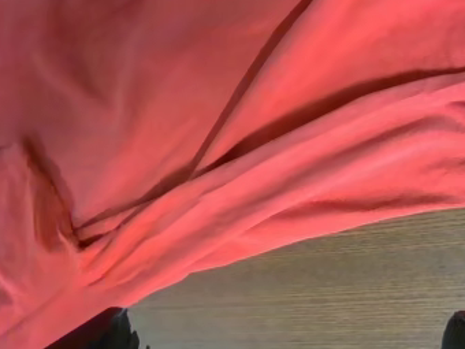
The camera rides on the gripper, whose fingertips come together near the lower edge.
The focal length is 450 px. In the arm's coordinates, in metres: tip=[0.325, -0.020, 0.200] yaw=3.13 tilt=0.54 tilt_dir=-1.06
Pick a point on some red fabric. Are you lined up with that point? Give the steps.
Red fabric: at (162, 97)
Where the gripper would land: (378, 234)
Error right in the picture ≈ -0.164 m
Error up in the picture ≈ 0.099 m
Picture right, in the arm's axes = (cos(yaw), sin(yaw)) = (cos(3.13), sin(3.13)) = (-1.000, 0.012)
Picture up, in the arm's axes = (-sin(yaw), cos(yaw)) = (-0.012, -1.000)
Move = error right × picture right + error up × picture up = -0.164 × (-1.000, 0.012) + 0.099 × (-0.012, -1.000) = (0.163, -0.101) m
Goal = tip + move = (0.325, -0.020) + (0.163, -0.101) = (0.488, -0.121) m
Distance to move = √(0.163² + (-0.101)²) = 0.192 m
Lined up (within 0.02 m)? 0.192 ≥ 0.02, so no
